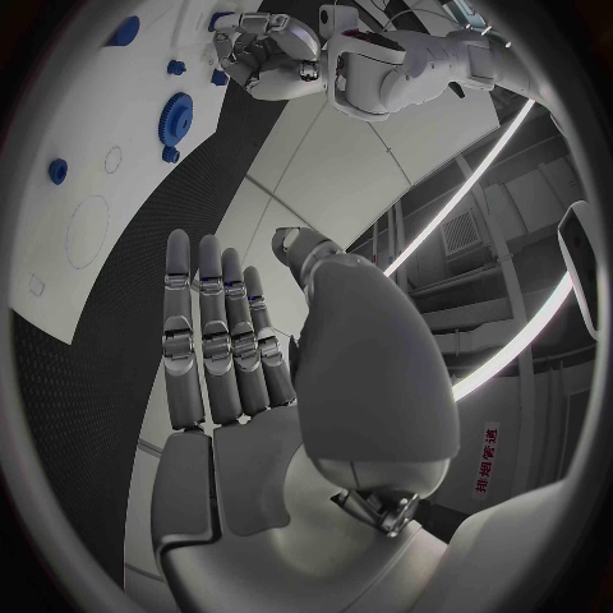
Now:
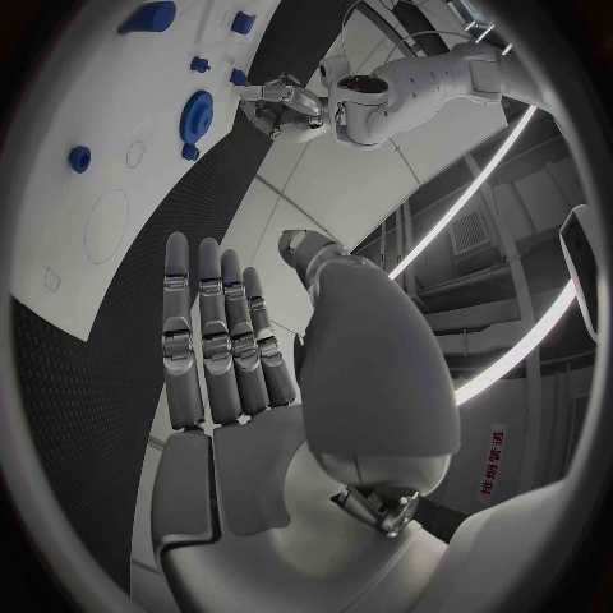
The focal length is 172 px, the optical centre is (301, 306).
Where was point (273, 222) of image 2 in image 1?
[265, 223]
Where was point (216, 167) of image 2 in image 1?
[201, 169]
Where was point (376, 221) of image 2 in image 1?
[368, 222]
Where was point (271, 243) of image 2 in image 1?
[262, 244]
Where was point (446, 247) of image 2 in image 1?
[437, 247]
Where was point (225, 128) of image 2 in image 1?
[208, 129]
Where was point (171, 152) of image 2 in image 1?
[151, 156]
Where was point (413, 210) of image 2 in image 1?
[404, 211]
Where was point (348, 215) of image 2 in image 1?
[339, 216]
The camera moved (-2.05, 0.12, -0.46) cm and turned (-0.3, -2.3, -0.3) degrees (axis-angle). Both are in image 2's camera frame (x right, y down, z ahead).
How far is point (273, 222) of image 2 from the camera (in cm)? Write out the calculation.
Match in image 1: (265, 223)
Lens distortion: too large to triangulate
Depth by eye ≈ 160.1 cm
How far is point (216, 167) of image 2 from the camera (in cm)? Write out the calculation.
Match in image 1: (201, 169)
Lens distortion: too large to triangulate
Depth by eye ≈ 34.3 cm
